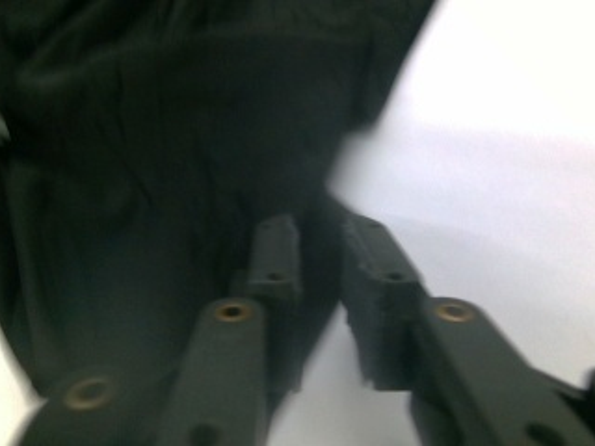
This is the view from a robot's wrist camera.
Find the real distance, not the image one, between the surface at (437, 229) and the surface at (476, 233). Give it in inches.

0.5 in

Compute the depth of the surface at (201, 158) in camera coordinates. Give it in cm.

15.0 cm

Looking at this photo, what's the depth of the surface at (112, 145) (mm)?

164 mm

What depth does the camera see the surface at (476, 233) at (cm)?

13.3 cm

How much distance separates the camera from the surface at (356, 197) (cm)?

14.0 cm

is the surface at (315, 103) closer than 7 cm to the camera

nope

